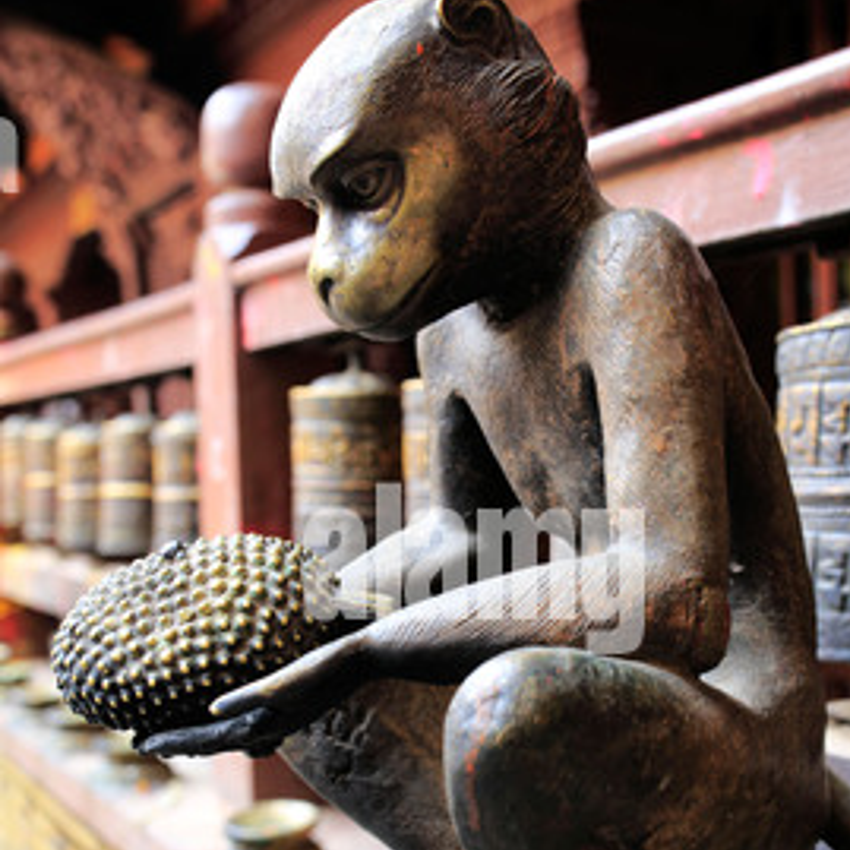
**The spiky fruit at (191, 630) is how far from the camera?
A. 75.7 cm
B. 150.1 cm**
A. 75.7 cm

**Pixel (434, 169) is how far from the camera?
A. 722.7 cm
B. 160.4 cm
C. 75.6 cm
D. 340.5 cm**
C. 75.6 cm

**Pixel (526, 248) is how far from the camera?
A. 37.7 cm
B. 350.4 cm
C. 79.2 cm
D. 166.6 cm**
C. 79.2 cm

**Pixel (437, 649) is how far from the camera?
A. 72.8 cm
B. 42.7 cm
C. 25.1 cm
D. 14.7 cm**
A. 72.8 cm

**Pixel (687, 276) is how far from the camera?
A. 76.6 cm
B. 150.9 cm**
A. 76.6 cm

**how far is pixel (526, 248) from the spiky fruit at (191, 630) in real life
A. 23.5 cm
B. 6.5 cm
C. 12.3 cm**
A. 23.5 cm

